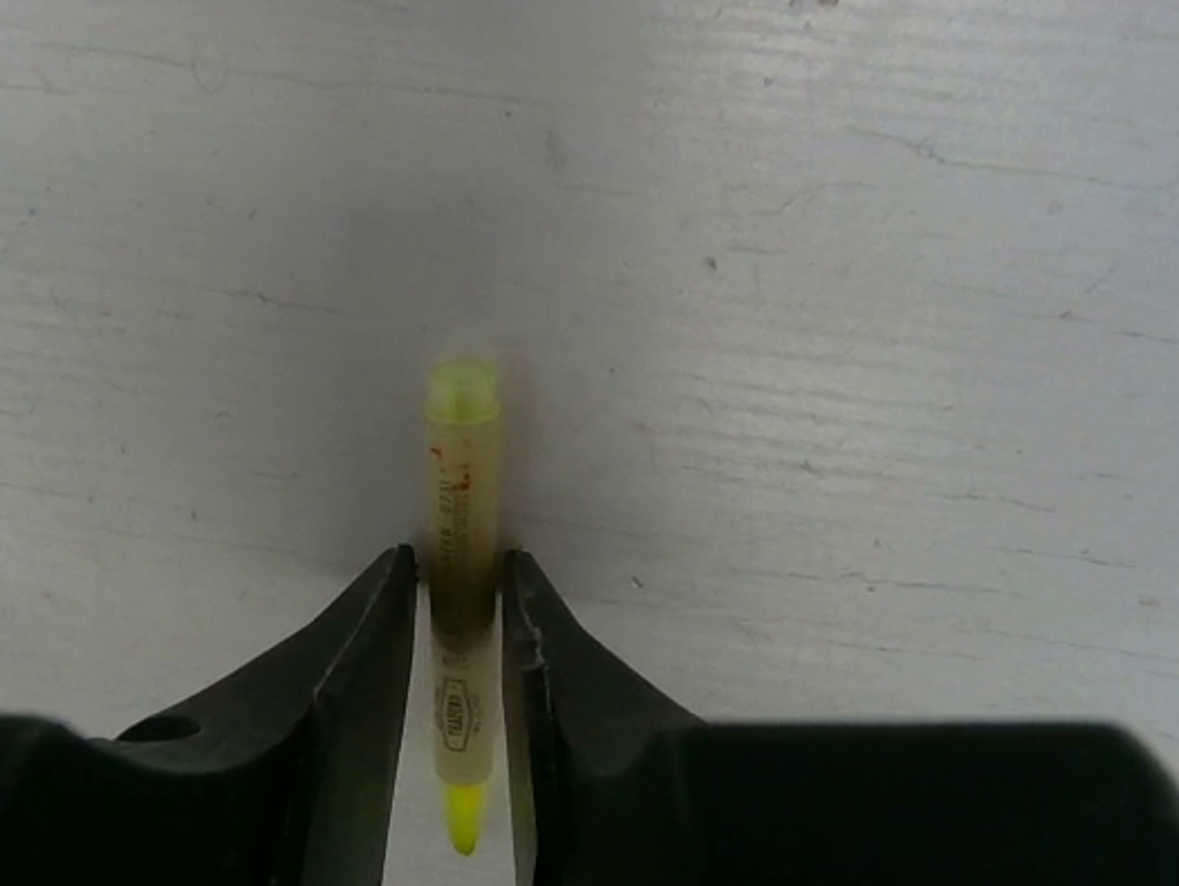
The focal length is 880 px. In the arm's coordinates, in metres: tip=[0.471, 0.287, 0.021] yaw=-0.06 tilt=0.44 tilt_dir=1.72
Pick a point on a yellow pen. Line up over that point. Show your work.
Yellow pen: pixel (460, 411)
Where the gripper would land: (456, 572)
Error right in the image ≈ 0.001 m
Error up in the image ≈ 0.032 m
Image right, in the arm's axes = (cos(yaw), sin(yaw)) = (cos(-0.06), sin(-0.06)) = (0.998, -0.060)
Image up, in the arm's axes = (-sin(yaw), cos(yaw)) = (0.060, 0.998)
Move = error right * image right + error up * image up = 0.001 * (0.998, -0.060) + 0.032 * (0.060, 0.998) = (0.003, 0.032) m
New position = tip + move = (0.471, 0.287) + (0.003, 0.032) = (0.474, 0.319) m
Length of the move = sqrt(0.003^2 + 0.032^2) = 0.032 m
Lined up before the move (within 0.02 m)? 0.032 >= 0.02, so no
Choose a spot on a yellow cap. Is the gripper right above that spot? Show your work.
Yellow cap: pixel (460, 799)
Where the gripper would land: (456, 572)
Error right in the image ≈ 0.000 m
Error up in the image ≈ -0.052 m
Image right, in the arm's axes = (cos(yaw), sin(yaw)) = (cos(-0.06), sin(-0.06)) = (0.998, -0.060)
Image up, in the arm's axes = (-sin(yaw), cos(yaw)) = (0.060, 0.998)
Move = error right * image right + error up * image up = 0.000 * (0.998, -0.060) + (-0.052) * (0.060, 0.998) = (-0.003, -0.052) m
New position = tip + move = (0.471, 0.287) + (-0.003, -0.052) = (0.468, 0.235) m
Length of the move = sqrt((-0.003)^2 + (-0.052)^2) = 0.052 m
Lined up (within 0.02 m)? 0.052 >= 0.02, so no
